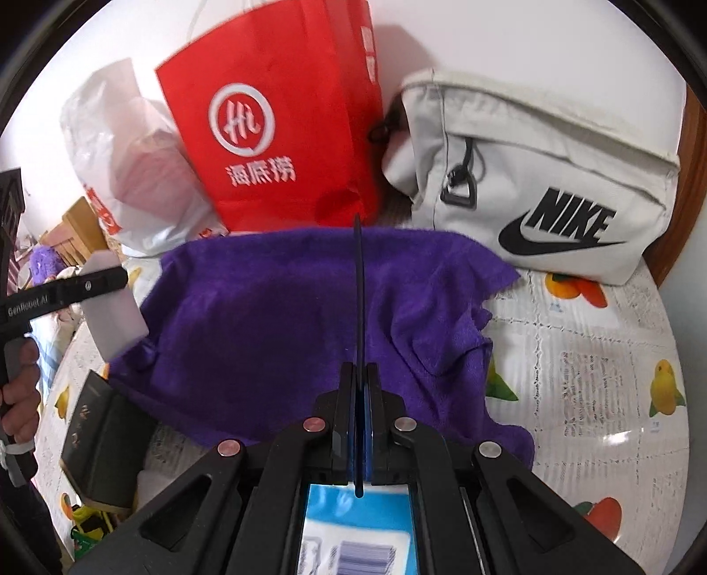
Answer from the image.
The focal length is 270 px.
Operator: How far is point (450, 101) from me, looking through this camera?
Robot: 17.5 cm.
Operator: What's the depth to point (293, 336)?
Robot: 22.9 cm or so.
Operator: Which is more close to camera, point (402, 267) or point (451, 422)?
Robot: Point (451, 422) sits closer.
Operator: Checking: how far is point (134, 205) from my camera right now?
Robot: Maybe 25.8 cm.
